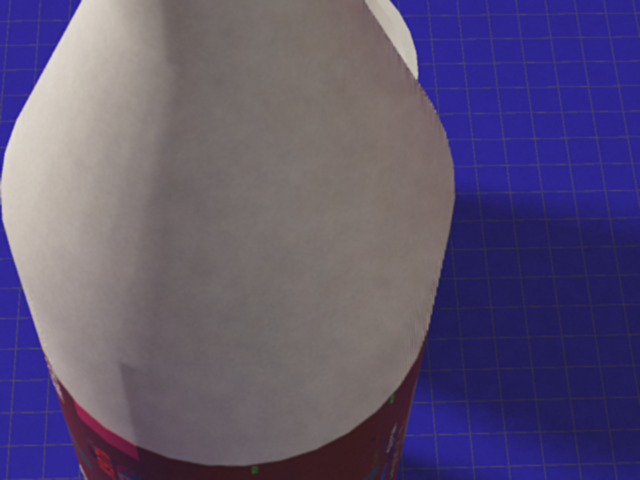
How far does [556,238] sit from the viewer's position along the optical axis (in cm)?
45.3

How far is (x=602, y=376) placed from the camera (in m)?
0.43

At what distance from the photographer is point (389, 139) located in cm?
21.4

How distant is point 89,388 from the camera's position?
24.4 cm

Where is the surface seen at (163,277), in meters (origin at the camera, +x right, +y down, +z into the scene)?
(-0.023, 0.006, 0.211)

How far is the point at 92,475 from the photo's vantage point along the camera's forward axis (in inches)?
11.75

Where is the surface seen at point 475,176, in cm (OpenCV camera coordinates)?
(5.0, -2.0, 46.3)

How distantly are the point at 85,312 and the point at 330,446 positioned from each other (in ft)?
0.19

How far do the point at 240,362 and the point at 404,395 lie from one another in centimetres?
6.2

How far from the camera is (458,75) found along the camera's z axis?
0.48 m

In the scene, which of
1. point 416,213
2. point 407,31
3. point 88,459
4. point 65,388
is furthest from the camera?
point 407,31

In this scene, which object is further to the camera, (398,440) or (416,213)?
(398,440)

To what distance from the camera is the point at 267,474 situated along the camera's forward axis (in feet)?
0.85

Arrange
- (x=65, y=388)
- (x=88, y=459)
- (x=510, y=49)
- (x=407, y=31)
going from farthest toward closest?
1. (x=510, y=49)
2. (x=407, y=31)
3. (x=88, y=459)
4. (x=65, y=388)

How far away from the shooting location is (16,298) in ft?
1.43

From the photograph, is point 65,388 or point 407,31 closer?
point 65,388

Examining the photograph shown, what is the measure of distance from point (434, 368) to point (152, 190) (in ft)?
0.78

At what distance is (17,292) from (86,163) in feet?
0.78

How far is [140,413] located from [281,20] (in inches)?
3.31

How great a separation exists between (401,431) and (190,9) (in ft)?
0.46

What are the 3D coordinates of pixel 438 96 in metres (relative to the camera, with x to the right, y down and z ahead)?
(0.039, -0.048, 0.478)

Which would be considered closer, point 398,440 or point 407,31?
point 398,440

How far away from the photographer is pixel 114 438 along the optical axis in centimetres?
25.9
